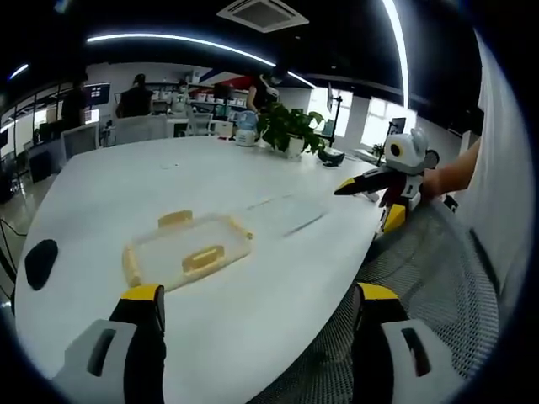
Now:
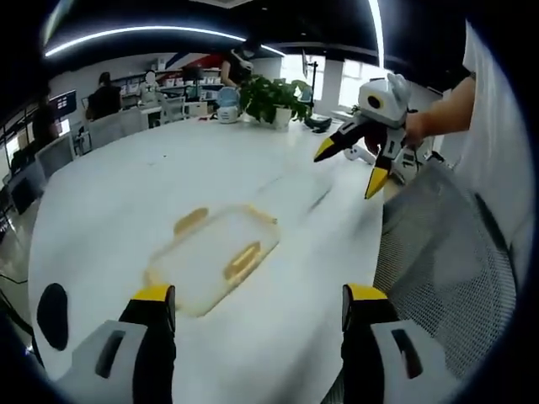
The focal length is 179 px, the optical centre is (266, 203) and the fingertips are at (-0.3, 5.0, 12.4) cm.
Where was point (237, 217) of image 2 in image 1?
[217, 225]
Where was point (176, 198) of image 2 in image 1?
[172, 200]
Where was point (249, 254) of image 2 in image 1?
[210, 254]
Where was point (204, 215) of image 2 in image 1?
[188, 217]
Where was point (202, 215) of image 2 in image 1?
[187, 217]
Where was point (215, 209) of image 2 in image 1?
[199, 214]
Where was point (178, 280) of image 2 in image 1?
[148, 264]
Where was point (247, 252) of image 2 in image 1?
[209, 251]
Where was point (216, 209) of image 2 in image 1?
[201, 214]
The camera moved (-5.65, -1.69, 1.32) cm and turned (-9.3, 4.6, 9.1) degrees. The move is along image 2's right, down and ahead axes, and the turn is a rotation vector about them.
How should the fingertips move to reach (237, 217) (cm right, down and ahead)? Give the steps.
Same point in image 1: (217, 225)
Lens distortion: small
With the camera's turn undone = (217, 225) rotated by (9.3, -4.6, -9.1) degrees = (204, 205)
Shift in x = 204 - 237 = -33 px
Pixels from centre = 204 - 266 = -62 px
Depth = (focal length * move right - pixels from centre * move ahead) / shift = (179 * (-5.65) - (-62) * 1.32) / (-33) = (-1011.35 - (-81.84)) / (-33) = -929.51 / (-33) = 28.2 cm
Right of the camera = (x - centre x) * depth / focal length = (237 - 266) * 28.2 / 179 = -4.6 cm
Down from the camera = (y - centre y) * depth / focal length = (217 - 203) * 28.2 / 179 = 2.2 cm
From the fingertips = (right, down, depth) - fingertips = (-4.6, 2.2, 28.2) - (-0.3, 5.0, 12.4) = (-4.3, -2.8, 15.8) cm
If I closed now, would that point be between the fingertips? no
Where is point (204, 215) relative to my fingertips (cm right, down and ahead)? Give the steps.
Same point in image 1: (188, 217)
Lens distortion: too large to triangulate
Depth by eye ~ 24.7 cm
Right of the camera ~ -9.0 cm
Down from the camera ~ 1.7 cm
From the fingertips = (right, down, depth) - fingertips = (-9.0, 1.7, 24.7) - (-0.3, 5.0, 12.4) = (-8.7, -3.3, 12.3) cm
If I closed now, would that point be between the fingertips? no
